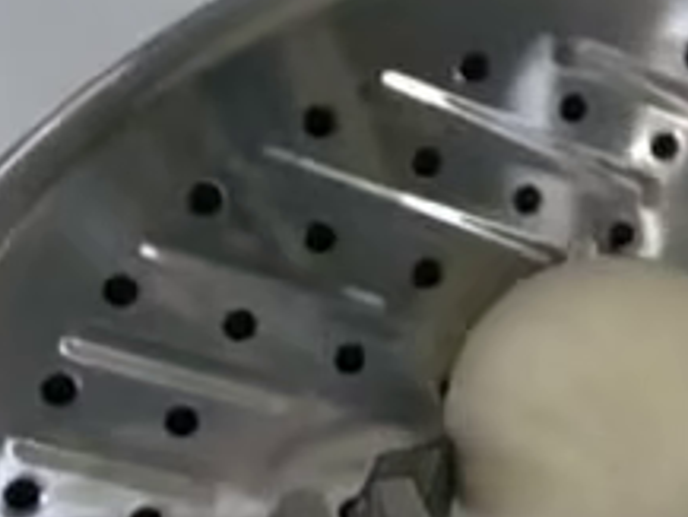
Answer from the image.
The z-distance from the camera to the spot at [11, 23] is 0.35 m.
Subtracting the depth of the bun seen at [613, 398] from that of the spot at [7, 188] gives -0.06 m.
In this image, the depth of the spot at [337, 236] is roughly 0.23 m.
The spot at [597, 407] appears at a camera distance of 0.21 m.
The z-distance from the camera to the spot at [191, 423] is 0.24 m.
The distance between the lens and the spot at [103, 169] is 0.22 m.
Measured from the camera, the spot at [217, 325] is 0.23 m away.
